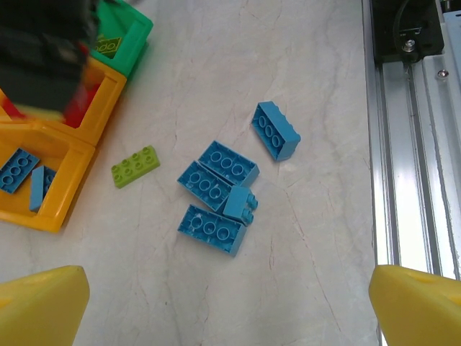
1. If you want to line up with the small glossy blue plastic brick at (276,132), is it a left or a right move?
right
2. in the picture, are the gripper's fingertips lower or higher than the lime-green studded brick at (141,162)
lower
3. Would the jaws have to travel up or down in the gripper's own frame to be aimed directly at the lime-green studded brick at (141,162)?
down
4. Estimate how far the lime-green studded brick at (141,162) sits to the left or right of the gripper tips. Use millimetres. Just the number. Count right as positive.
-110
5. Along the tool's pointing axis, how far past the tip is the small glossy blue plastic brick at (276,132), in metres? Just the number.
0.231
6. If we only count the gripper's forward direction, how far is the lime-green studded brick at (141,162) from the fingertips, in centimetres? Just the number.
26.8
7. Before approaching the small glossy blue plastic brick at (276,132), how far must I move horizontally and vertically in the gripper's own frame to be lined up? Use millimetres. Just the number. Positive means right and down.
(55, 24)
